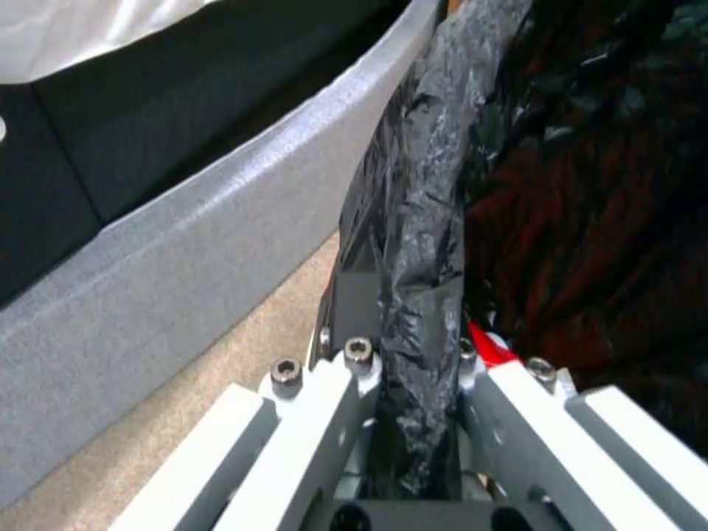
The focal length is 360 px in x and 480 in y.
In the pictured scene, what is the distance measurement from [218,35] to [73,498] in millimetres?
425

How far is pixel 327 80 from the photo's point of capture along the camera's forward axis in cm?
53.0

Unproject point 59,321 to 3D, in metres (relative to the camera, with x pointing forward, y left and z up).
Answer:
(0.344, 0.284, -0.042)

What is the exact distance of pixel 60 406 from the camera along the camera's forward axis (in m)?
0.39

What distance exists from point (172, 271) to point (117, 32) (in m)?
0.20

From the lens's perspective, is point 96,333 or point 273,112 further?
point 273,112

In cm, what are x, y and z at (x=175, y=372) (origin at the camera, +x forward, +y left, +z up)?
(48.4, 24.1, -11.0)

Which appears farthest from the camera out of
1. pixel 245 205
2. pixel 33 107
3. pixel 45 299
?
pixel 245 205

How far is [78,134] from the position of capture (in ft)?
1.03

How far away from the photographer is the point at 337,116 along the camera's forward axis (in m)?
0.52

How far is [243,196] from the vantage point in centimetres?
44.3

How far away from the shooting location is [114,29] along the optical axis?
0.909ft

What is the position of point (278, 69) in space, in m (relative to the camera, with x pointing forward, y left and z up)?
(0.451, 0.094, 0.184)

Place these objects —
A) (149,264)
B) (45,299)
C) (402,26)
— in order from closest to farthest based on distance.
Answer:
(45,299)
(149,264)
(402,26)

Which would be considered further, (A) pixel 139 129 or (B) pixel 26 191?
(A) pixel 139 129

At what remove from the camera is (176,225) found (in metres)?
0.39

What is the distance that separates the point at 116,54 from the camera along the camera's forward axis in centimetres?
30.8

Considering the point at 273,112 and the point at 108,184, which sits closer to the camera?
the point at 108,184

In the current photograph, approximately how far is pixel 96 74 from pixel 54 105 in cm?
3.7

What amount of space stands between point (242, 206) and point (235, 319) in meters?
0.14

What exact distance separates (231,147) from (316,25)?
17.1cm

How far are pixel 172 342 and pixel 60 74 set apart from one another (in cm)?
25.7

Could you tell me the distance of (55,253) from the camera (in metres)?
0.34
